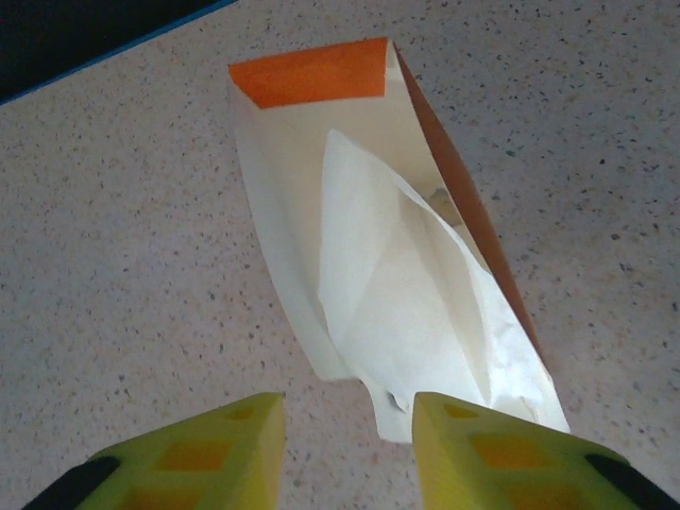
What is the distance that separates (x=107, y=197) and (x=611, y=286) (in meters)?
0.318

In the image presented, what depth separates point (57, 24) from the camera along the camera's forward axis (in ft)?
1.083

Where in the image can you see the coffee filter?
(404,299)

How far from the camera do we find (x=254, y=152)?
0.125 meters

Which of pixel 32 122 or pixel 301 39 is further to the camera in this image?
pixel 32 122

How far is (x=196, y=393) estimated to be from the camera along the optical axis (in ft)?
0.794

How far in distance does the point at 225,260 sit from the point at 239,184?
5.1 centimetres

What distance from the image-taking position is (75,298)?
0.284 metres

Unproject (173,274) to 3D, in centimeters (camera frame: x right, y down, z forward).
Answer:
(-10.7, 1.0, 26.6)

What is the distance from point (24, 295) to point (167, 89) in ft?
0.596

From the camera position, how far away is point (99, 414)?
0.257 m

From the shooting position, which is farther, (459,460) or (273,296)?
(273,296)

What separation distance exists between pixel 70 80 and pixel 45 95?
27 mm

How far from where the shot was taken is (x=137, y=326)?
0.264 meters

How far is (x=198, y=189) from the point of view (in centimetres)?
27.6

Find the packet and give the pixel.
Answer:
(288,213)

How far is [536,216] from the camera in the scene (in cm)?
21.3

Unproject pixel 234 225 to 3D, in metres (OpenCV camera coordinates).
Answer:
(-0.067, -0.021, 0.262)

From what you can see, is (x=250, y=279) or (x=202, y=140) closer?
(x=250, y=279)
